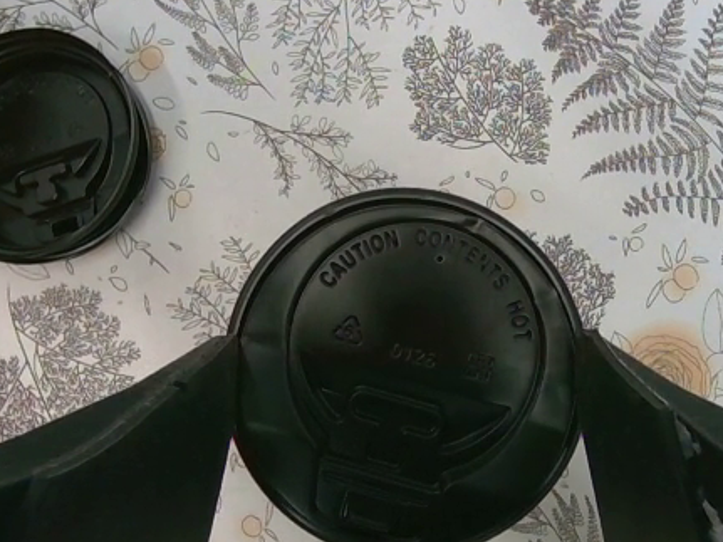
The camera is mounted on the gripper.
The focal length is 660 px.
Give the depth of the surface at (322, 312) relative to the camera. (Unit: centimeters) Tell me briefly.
Estimated at 15.2 cm.
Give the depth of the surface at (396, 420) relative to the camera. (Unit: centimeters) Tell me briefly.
Estimated at 14.9 cm.
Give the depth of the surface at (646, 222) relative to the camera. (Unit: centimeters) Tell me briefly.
Estimated at 26.6 cm.
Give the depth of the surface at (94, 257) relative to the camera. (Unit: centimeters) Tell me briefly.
Estimated at 28.5 cm.
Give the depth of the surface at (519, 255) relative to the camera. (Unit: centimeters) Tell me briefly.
Estimated at 15.3 cm.
